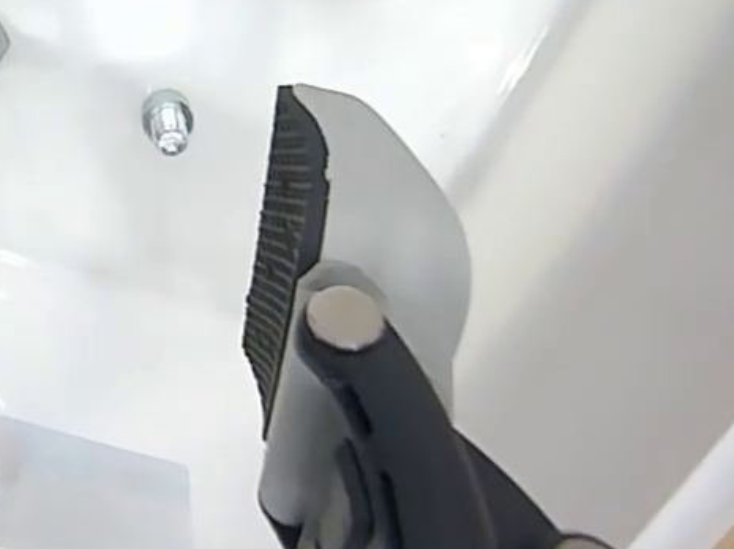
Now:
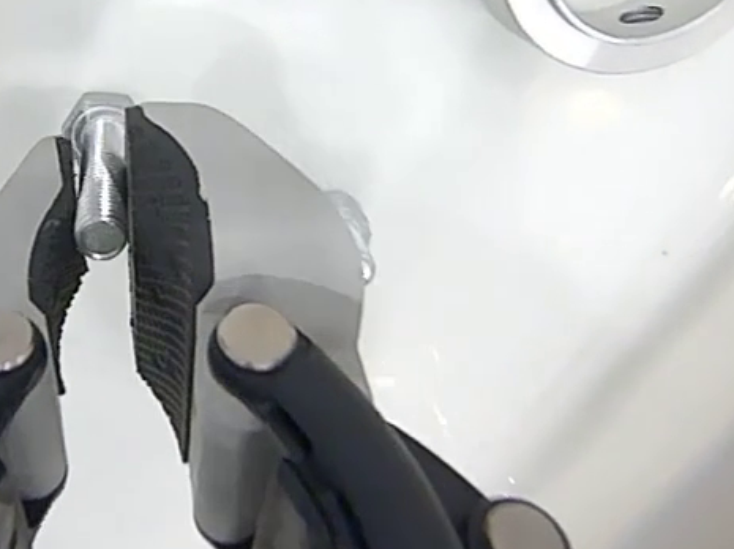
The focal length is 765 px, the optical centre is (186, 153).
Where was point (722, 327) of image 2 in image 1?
[496, 194]
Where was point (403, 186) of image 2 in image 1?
[218, 81]
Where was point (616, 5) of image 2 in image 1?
out of view
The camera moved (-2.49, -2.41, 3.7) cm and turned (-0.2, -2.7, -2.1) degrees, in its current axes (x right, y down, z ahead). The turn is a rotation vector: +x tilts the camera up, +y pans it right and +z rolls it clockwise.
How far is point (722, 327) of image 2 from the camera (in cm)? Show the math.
Match in image 1: (496, 194)
Lens distortion: too large to triangulate
Depth ≈ 15.9 cm
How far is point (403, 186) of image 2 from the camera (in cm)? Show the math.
Match in image 1: (218, 81)
Lens distortion: small
Without the rotation = (218, 81) rotated by (0.2, 2.7, 2.1) degrees = (257, 80)
Parallax in x = 257 - 403 = -146 px
Pixels from centre = 257 - 186 = 71 px
Depth = (focal length · move right - pixels from centre · move ahead) / parallax = (765 · (-2.49) - 71 · 3.7) / (-146) = (-1904.85 - 262.7) / (-146) = -2167.55 / (-146) = 14.8 cm
